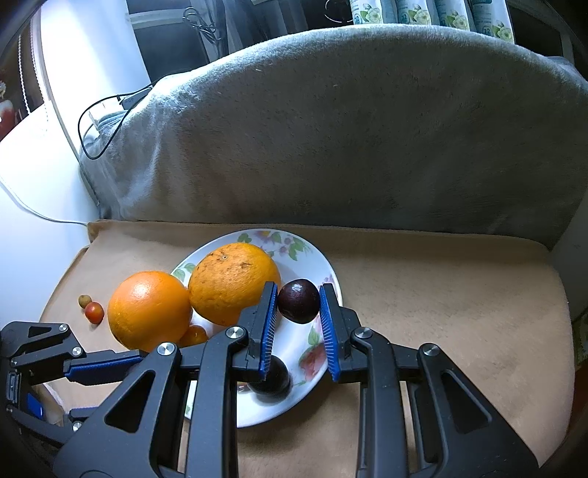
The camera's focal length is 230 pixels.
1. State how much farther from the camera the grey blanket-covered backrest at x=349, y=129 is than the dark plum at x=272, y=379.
Close to 3.5 cm.
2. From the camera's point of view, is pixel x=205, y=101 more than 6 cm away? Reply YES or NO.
YES
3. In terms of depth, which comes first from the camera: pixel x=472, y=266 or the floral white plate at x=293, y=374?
The floral white plate at x=293, y=374 is in front.
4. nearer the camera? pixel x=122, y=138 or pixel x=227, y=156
Pretty sure it's pixel x=227, y=156.
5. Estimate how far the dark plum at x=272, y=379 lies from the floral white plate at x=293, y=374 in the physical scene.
It comes to 2.1 cm.
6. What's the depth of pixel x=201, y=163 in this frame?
The depth is 19.7 cm.
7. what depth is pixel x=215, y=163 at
Maybe 19.4 cm.
